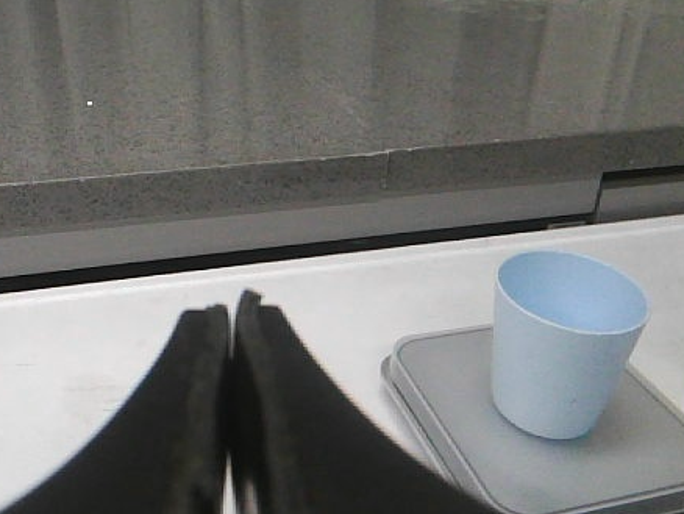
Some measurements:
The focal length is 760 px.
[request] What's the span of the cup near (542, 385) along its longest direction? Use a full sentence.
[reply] The object referred to as the cup near (542, 385) is roughly 99 mm long.
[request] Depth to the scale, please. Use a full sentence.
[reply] Seen from the camera, the scale lies at a depth of 390 mm.
